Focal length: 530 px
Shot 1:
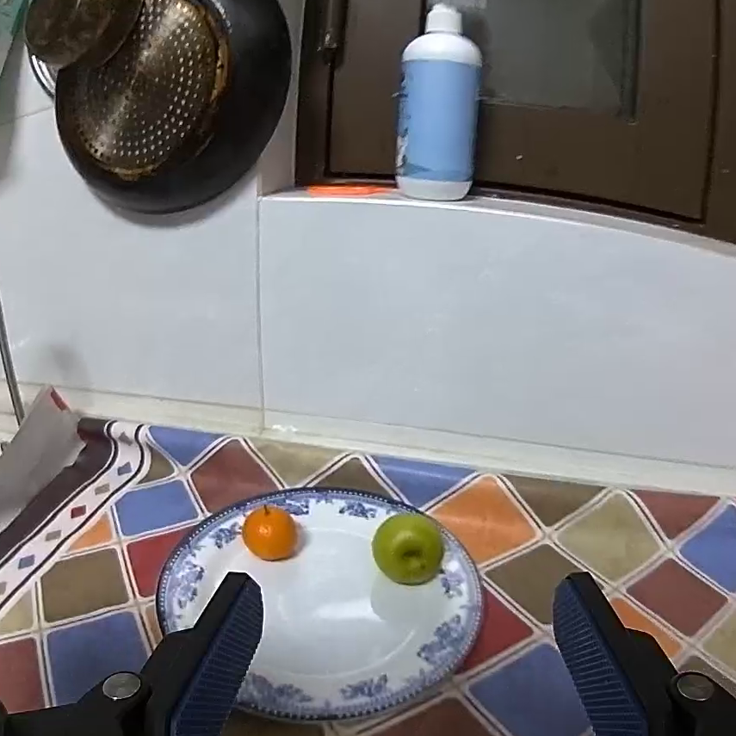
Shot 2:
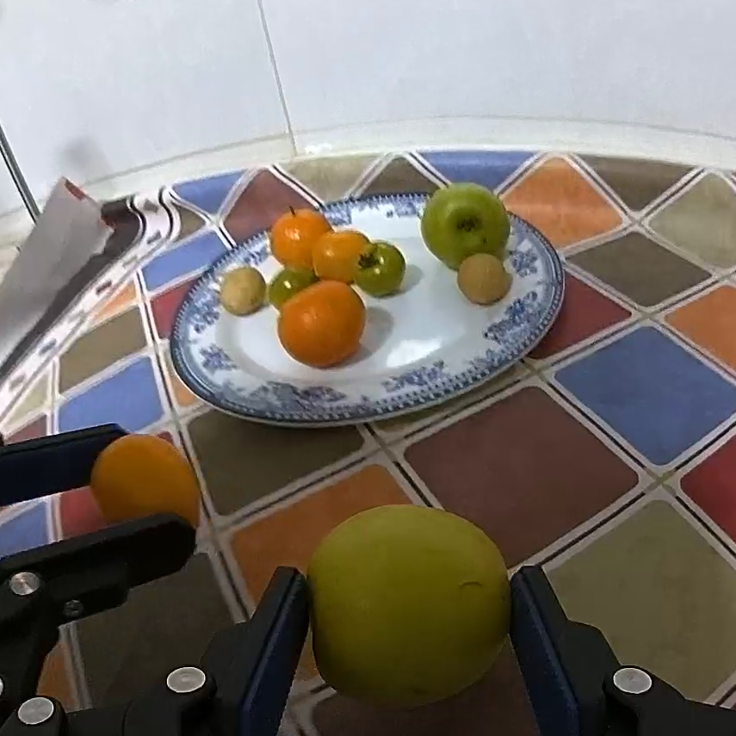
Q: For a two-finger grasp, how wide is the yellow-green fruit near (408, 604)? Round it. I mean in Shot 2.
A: 4 centimetres
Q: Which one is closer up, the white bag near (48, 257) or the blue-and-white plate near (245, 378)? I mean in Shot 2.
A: It's the blue-and-white plate.
